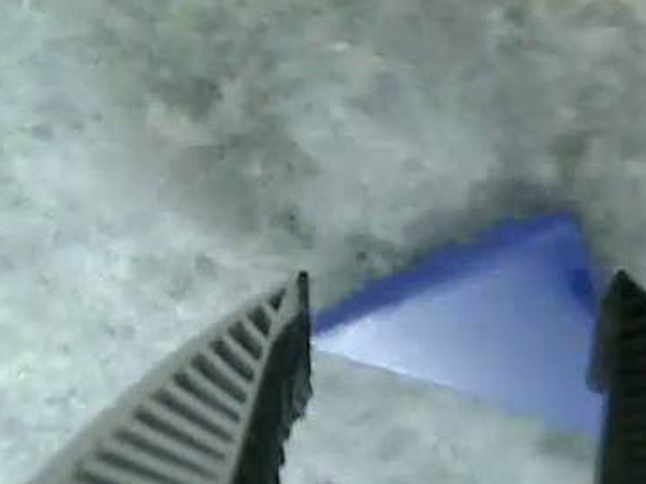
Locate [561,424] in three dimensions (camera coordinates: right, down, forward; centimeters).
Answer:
(4.0, 3.0, 13.5)

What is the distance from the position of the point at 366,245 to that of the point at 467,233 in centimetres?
1.6

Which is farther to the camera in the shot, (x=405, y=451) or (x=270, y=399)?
(x=405, y=451)

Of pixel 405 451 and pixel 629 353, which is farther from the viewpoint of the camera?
pixel 405 451

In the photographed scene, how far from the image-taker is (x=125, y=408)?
0.317 feet

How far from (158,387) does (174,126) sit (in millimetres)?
35

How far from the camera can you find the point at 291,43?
0.10 meters

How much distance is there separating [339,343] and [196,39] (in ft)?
0.17

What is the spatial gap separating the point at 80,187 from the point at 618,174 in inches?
3.04

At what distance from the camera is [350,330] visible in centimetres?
12.4

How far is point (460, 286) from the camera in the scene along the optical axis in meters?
0.12

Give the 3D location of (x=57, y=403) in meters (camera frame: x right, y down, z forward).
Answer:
(-0.043, 0.026, 0.138)

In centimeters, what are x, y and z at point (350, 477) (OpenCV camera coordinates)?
(0.5, 4.1, 14.5)

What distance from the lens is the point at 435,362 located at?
0.13 m

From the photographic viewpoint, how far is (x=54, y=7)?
104mm

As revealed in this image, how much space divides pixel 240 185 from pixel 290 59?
0.80 inches

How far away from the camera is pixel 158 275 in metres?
0.12

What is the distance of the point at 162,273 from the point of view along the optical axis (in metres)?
0.12

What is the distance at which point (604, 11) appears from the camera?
0.10m

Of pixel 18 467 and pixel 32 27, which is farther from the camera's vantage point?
pixel 18 467

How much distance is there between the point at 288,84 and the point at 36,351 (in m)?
0.06
